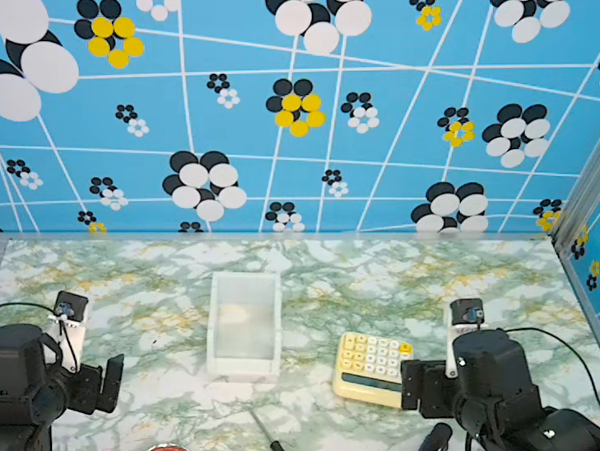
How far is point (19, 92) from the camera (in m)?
1.021
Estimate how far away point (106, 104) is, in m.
1.048
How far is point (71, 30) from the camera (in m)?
0.942
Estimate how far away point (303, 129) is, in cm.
109.3
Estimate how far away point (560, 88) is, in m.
1.008
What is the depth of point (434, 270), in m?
1.166
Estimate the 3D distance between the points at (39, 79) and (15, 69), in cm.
3.9
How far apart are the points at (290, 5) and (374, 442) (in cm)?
68.3
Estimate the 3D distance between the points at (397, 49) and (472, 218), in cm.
42.5
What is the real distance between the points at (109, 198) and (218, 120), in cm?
28.2
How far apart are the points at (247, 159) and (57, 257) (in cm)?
41.9
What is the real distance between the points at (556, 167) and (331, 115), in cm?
44.4
